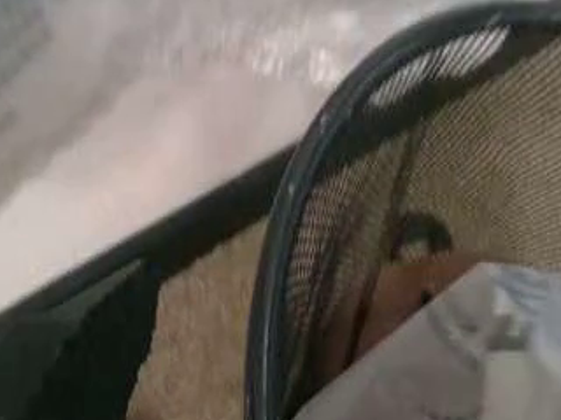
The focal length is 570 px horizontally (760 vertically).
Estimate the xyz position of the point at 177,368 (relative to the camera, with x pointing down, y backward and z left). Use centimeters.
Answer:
(8.5, -40.7, 7.2)

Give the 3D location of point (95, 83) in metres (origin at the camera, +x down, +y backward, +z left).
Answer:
(-0.035, -0.222, 0.068)

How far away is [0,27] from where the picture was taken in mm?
177

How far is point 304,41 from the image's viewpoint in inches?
10.40

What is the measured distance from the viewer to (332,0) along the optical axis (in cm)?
25.2

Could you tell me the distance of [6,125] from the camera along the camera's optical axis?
188 mm

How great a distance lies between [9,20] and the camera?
18.0 cm

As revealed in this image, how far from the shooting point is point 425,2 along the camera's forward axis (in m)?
0.25

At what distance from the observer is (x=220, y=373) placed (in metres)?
0.41

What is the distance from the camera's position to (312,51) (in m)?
0.27

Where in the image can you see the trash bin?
(304, 259)
